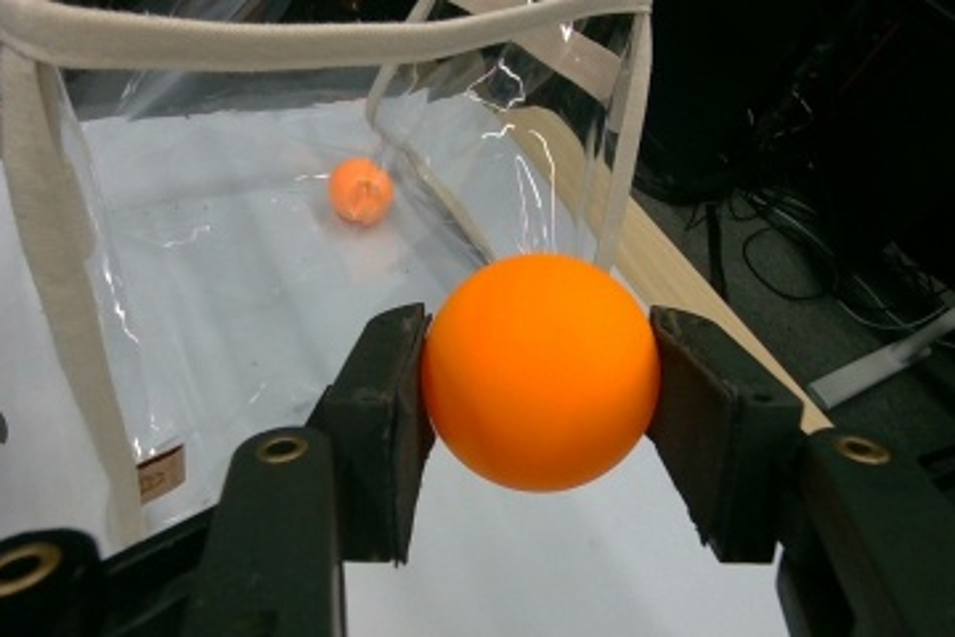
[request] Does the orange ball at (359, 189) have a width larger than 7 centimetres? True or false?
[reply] False.
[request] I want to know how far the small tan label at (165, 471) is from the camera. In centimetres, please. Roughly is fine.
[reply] About 22 centimetres.
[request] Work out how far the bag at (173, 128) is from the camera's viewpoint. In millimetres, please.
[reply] Looks like 396 millimetres.
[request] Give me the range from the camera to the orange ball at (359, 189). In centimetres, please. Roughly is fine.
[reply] 38 centimetres, roughly.
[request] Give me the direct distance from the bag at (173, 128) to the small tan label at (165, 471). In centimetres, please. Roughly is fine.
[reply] Roughly 27 centimetres.
